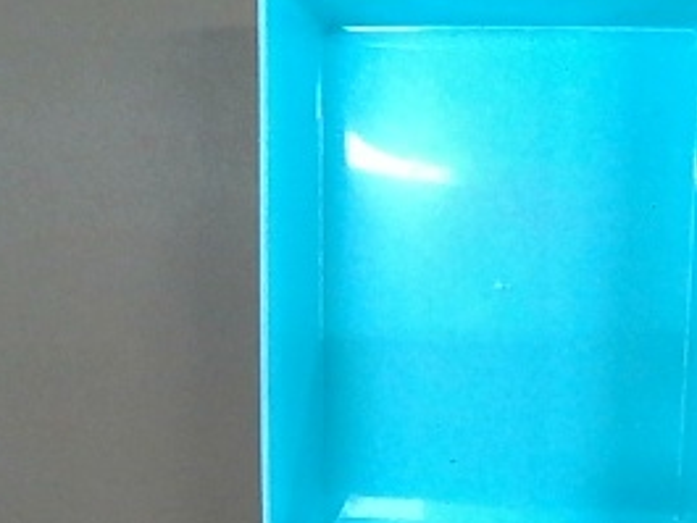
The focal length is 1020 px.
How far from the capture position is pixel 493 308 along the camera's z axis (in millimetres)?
603

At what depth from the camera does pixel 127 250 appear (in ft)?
2.098

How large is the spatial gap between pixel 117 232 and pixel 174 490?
6.39 inches

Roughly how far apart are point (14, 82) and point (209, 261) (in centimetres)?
15.6

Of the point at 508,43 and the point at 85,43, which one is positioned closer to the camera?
the point at 508,43

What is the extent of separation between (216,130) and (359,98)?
8.7 cm

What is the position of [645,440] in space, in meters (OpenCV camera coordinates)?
(0.179, 0.107, 0.591)

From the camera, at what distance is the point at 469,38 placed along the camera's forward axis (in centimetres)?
60.0

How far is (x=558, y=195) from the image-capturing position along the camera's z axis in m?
0.594

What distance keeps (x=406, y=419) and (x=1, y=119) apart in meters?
0.302

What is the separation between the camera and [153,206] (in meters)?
0.635

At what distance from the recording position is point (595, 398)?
1.951ft

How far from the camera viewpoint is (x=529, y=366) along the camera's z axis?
0.601 metres

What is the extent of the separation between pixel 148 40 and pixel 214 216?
0.108 m

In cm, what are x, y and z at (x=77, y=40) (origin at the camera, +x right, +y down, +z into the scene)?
(-15.7, -12.8, 63.8)

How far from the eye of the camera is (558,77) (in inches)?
23.30

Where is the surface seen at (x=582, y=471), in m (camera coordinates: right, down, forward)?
(0.142, 0.127, 0.598)

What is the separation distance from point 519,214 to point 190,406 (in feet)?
0.763

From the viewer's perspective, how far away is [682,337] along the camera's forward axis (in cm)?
58.5

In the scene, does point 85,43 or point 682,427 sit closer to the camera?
point 682,427
